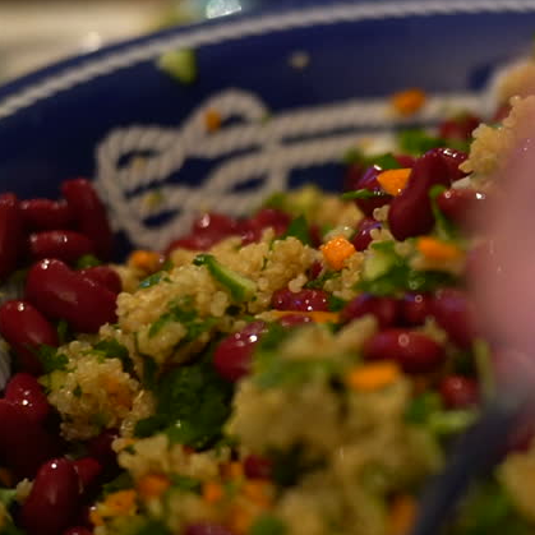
Prompt: Looking at this picture, how long is the red kidney bean near (418, 197)?
A. 2.9cm B. 1.6cm
Response: B

Prompt: What distance separates the red kidney bean near (418, 197) from the camera?
A. 11.8cm B. 2.7cm C. 5.7cm D. 24.5cm
Response: D

